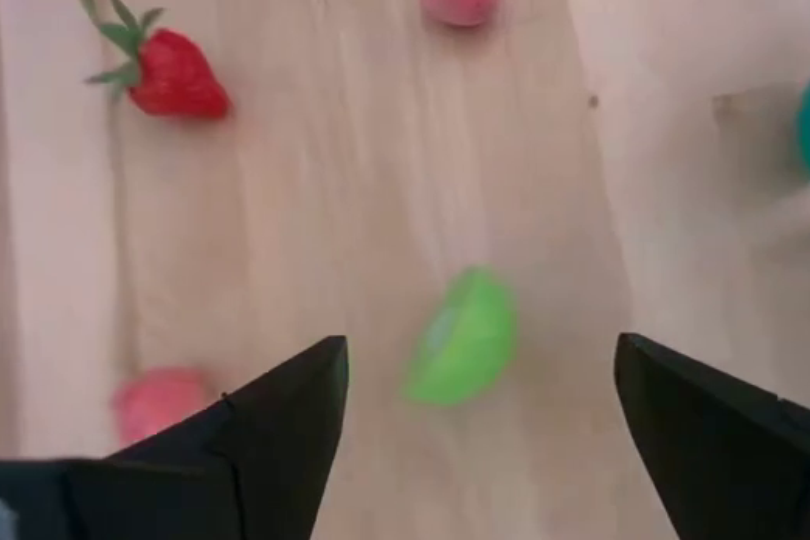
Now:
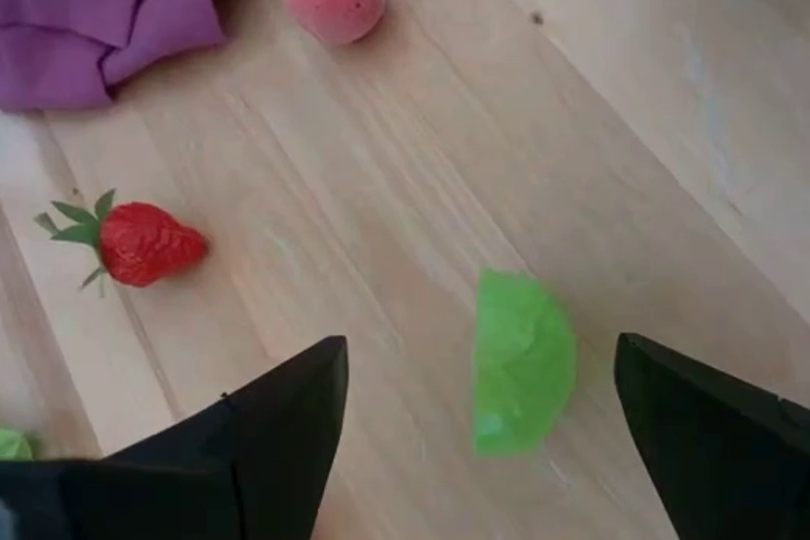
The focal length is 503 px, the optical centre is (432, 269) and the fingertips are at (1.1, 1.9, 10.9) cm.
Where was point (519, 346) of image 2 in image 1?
[484, 334]
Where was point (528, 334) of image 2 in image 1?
[494, 328]
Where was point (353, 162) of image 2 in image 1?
[399, 119]
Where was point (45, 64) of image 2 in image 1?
out of view
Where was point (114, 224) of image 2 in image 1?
[159, 46]
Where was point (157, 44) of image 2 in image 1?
out of view
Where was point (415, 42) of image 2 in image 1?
[497, 54]
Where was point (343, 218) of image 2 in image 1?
[368, 160]
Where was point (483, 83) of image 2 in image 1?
[532, 120]
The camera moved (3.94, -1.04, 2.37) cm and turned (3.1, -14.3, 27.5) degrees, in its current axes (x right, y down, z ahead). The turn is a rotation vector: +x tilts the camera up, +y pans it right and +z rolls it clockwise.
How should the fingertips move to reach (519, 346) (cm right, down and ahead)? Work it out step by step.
In image 1: (484, 334)
Lens distortion: small
Without the rotation = (484, 334) rotated by (-3.1, 14.3, -27.5) degrees = (647, 301)
Shift in x = 647 - 519 = 128 px
Pixels from centre = 647 - 432 = 215 px
Depth = (focal length · move right - pixels from centre · move ahead) / shift = (503 · 3.94 - 215 · 2.37) / 128 = (1981.82 - 509.55) / 128 = 1472.27 / 128 = 11.5 cm
Right of the camera = (x - centre x) · depth / focal length = (519 - 432) · 11.5 / 503 = 2.0 cm
Down from the camera = (y - centre y) · depth / focal length = (346 - 269) · 11.5 / 503 = 1.8 cm
From the fingertips = (right, down, depth) - fingertips = (2.0, 1.8, 11.5) - (1.1, 1.9, 10.9) = (0.9, -0.1, 0.6) cm
Would closing now pinch that exact spot? maybe
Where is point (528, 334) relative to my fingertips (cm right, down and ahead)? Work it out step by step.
In image 1: (494, 328)
Lens distortion: small
Without the rotation = (494, 328) rotated by (-3.1, 14.3, -27.5) degrees = (654, 291)
Shift in x = 654 - 528 = 126 px
Pixels from centre = 654 - 432 = 222 px
Depth = (focal length · move right - pixels from centre · move ahead) / shift = (503 · 3.94 - 222 · 2.37) / 126 = (1981.82 - 526.14) / 126 = 1455.68 / 126 = 11.6 cm
Right of the camera = (x - centre x) · depth / focal length = (528 - 432) · 11.6 / 503 = 2.2 cm
Down from the camera = (y - centre y) · depth / focal length = (334 - 269) · 11.6 / 503 = 1.5 cm
From the fingertips = (right, down, depth) - fingertips = (2.2, 1.5, 11.6) - (1.1, 1.9, 10.9) = (1.1, -0.4, 0.7) cm
Would closing now pinch that exact spot? maybe
